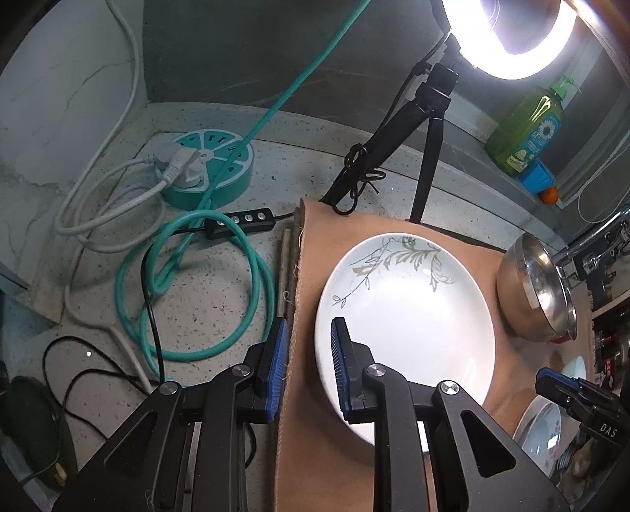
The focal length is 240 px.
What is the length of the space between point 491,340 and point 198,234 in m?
0.302

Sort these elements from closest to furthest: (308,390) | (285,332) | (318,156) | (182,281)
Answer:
(285,332) → (308,390) → (182,281) → (318,156)

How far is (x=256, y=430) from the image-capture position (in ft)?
0.500

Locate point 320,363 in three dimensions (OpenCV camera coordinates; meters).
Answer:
(0.006, 0.063, 0.140)

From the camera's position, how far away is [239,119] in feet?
0.904

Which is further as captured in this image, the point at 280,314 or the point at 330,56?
the point at 330,56

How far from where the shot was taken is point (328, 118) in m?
0.288

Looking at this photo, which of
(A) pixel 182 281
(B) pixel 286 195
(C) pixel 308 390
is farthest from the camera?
(B) pixel 286 195

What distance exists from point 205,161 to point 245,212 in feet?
0.256

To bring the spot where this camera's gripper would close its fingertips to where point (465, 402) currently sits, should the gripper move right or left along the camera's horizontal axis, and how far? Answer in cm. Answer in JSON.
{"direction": "right", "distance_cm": 4.6}

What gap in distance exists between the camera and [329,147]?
318 mm

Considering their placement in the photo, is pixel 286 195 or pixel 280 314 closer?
pixel 280 314

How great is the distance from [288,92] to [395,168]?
230 mm

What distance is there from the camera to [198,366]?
6.52 inches

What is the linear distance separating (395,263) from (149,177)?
28.9cm

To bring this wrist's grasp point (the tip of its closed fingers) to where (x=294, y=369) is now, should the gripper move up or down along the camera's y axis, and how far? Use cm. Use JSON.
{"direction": "down", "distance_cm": 3.6}

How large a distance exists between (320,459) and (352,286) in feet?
0.437

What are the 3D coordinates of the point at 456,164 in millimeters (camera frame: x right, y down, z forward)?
(244, -162, 328)

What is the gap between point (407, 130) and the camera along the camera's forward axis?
0.603 feet

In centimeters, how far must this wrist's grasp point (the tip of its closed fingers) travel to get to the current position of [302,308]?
3.7

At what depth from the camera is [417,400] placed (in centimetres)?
6.2

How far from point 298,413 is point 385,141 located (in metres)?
0.230

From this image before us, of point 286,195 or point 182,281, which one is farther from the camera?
point 286,195

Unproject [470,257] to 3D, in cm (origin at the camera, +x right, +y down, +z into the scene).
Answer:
(20.1, -0.5, 25.8)

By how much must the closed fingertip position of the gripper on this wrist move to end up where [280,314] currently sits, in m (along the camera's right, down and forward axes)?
(-0.023, 0.006, 0.053)

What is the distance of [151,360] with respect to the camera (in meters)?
0.146

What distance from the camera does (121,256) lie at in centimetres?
18.3
